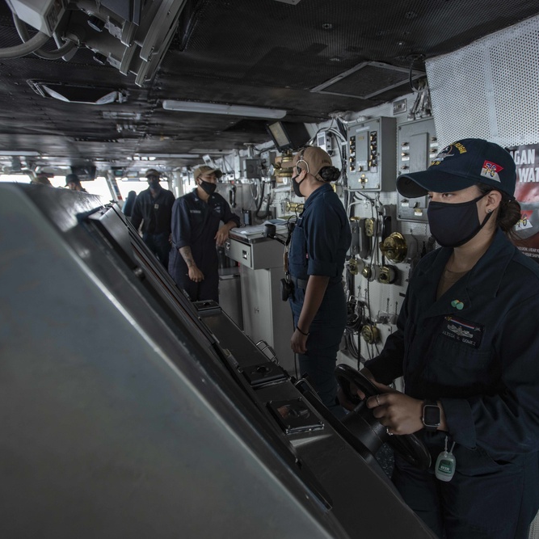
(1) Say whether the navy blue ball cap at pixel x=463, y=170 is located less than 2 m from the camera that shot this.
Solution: Yes.
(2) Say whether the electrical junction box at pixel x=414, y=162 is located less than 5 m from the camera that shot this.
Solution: Yes.
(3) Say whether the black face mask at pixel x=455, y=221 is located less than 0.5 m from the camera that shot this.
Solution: No.
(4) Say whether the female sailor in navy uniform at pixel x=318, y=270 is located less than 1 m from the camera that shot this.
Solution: No.
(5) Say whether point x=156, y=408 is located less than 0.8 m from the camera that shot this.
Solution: Yes.
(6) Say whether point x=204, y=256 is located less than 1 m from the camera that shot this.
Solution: No.
